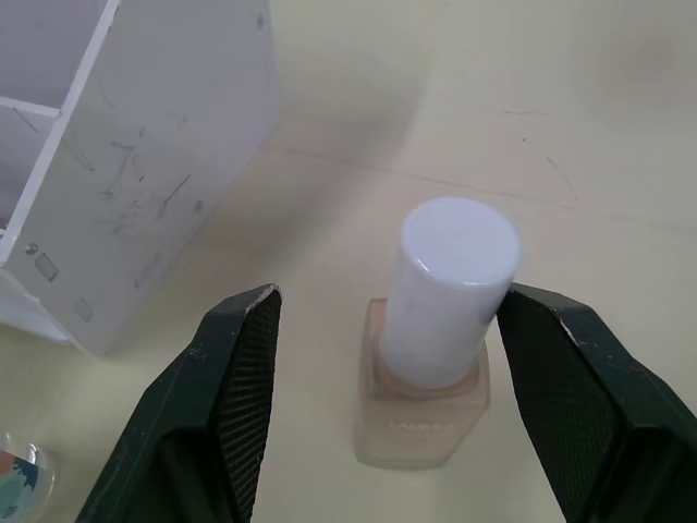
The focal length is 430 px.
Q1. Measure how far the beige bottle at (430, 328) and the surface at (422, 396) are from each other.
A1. about 26 millimeters

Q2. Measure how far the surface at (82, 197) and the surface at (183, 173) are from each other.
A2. about 58 millimeters

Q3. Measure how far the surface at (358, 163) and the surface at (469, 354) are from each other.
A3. about 178 millimeters

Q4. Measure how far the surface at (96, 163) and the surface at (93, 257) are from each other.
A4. about 36 millimeters

